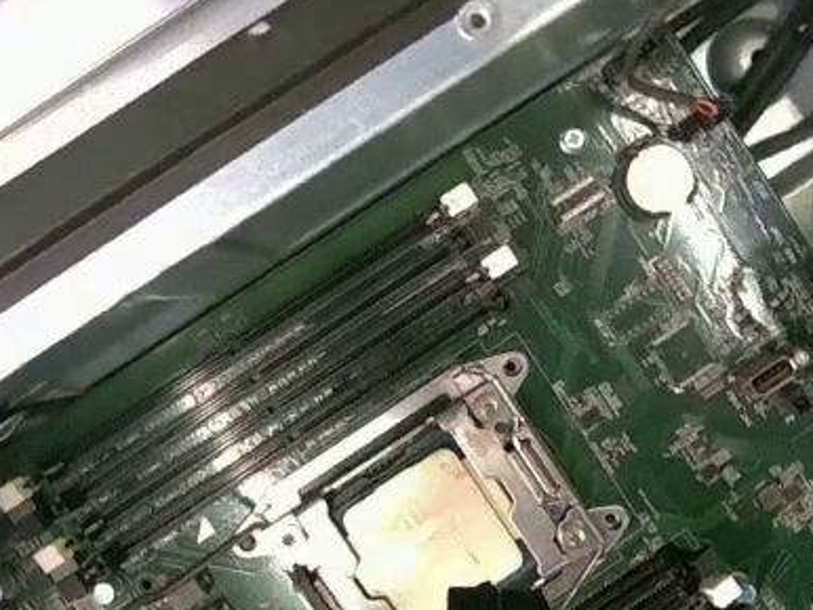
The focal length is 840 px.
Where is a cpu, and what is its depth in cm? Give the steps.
Pixel: (432, 526)
Edges: (366, 590), (488, 499)
Size in pixels = √((488 − 366)² + (590 − 499)²) = 152 px
Actual size ≈ 4.5 cm
Depth = focal length × actual size ÷ size in pixels = 840 × 4.5 ÷ 152 = 24.9 cm
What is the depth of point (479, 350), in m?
0.250
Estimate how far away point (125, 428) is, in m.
0.243
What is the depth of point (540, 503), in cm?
24.5
